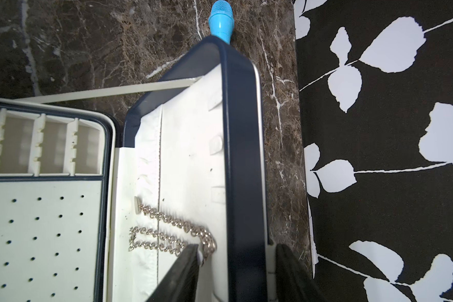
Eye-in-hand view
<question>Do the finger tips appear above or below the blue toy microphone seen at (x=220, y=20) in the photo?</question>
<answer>below</answer>
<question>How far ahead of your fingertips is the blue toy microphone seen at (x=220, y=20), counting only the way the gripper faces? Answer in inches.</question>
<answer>12.7 in</answer>
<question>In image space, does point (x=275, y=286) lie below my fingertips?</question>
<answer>yes</answer>
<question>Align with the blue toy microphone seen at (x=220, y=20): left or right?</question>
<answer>left</answer>
